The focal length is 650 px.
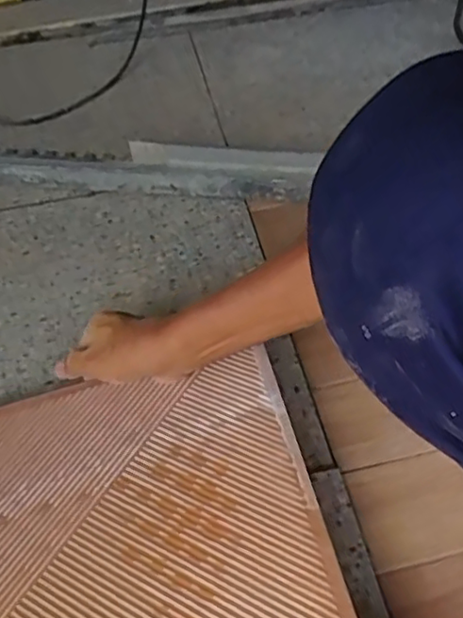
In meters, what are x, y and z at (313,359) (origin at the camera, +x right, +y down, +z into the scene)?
(0.086, 0.052, 0.669)

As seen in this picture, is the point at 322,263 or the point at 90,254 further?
the point at 90,254

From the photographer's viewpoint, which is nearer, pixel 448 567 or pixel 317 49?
pixel 448 567

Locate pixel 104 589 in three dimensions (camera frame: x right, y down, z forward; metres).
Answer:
(-0.095, 0.209, 0.472)

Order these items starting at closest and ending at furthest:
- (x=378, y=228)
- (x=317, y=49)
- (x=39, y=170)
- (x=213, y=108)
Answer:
(x=378, y=228) → (x=39, y=170) → (x=213, y=108) → (x=317, y=49)

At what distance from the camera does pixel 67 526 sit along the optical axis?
520mm

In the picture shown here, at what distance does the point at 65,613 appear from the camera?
1.520 ft

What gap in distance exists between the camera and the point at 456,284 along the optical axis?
22.1cm

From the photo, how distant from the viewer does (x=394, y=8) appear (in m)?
1.256

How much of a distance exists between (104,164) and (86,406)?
42.9 cm

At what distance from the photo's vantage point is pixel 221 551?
475 mm

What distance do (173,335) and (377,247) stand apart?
0.340m

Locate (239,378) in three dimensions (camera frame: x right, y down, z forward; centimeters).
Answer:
(0.8, 6.4, 58.5)

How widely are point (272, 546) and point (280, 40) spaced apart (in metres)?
0.988

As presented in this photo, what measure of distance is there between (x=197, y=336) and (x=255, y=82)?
2.129 ft

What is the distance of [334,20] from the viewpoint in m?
1.256

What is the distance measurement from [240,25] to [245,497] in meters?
0.995

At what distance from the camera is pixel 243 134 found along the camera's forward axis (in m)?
0.989

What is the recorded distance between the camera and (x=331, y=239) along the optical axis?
0.823 feet

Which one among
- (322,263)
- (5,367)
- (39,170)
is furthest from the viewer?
(39,170)

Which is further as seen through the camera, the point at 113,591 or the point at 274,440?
the point at 274,440

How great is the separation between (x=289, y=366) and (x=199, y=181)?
0.321m

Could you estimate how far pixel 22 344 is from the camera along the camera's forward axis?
718 millimetres
